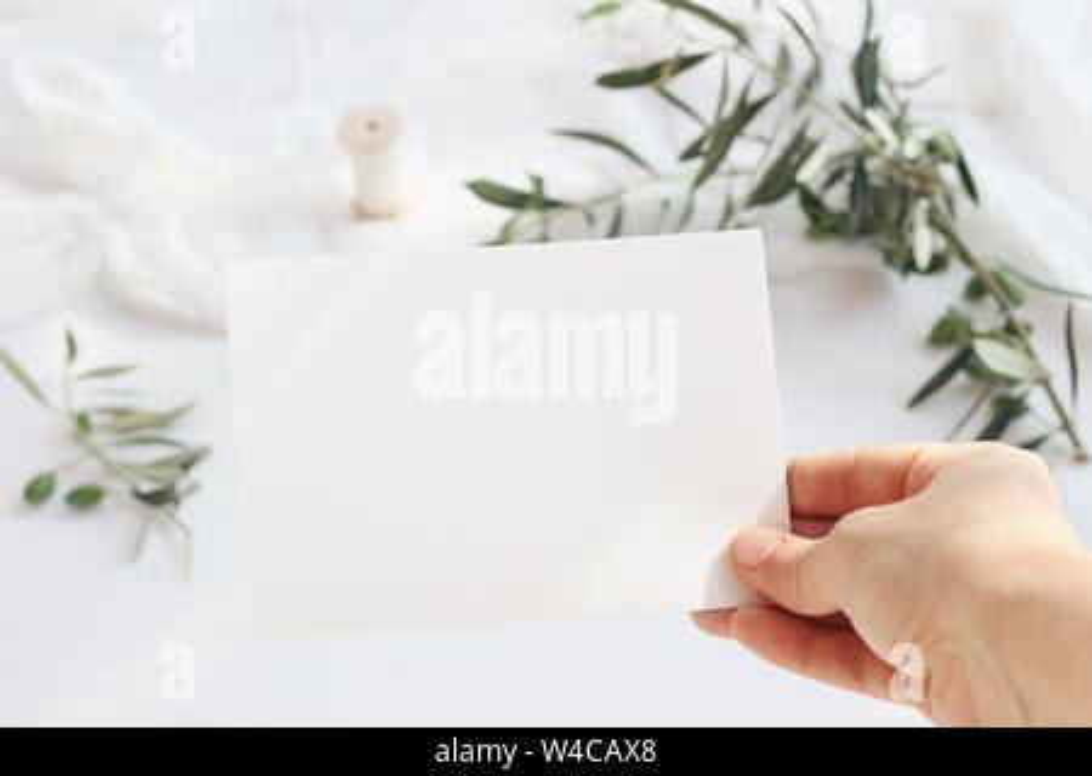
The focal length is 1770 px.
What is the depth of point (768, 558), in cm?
57.4
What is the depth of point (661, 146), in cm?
84.5
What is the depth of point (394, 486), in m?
0.591
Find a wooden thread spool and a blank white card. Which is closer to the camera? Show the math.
Wooden thread spool: pixel (377, 163), depth ≈ 79.6 cm
Blank white card: pixel (503, 430), depth ≈ 59.1 cm
Depths: 59.1 < 79.6
Answer: blank white card
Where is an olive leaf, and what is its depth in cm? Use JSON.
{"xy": [651, 71], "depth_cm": 72.7}
